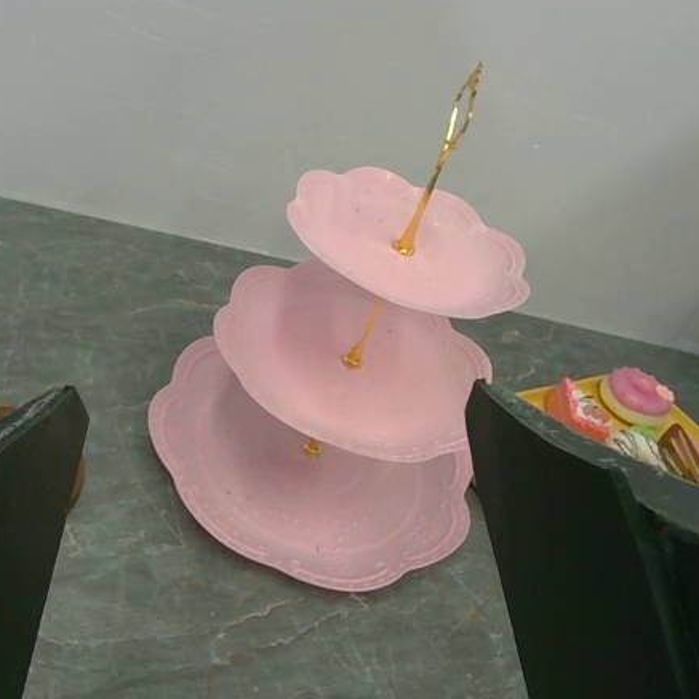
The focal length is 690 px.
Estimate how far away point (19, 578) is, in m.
0.111
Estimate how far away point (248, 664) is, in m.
0.410
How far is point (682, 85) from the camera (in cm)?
67.2
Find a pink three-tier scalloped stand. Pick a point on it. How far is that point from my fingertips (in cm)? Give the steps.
Where the fingertips would meet: at (274, 403), depth ≈ 14.9 cm
Pink three-tier scalloped stand: at (349, 515), depth ≈ 51.3 cm
Forward = object depth - fingertip depth = 51.3 - 14.9 = 36.4 cm
Right of the fingertips ≈ 5.1 cm
Down from the fingertips ≈ 13.0 cm
Distance = sqrt(forward^2 + right^2 + down^2) = sqrt(36.4^2 + 5.1^2 + 13.0^2) = 39.0 cm
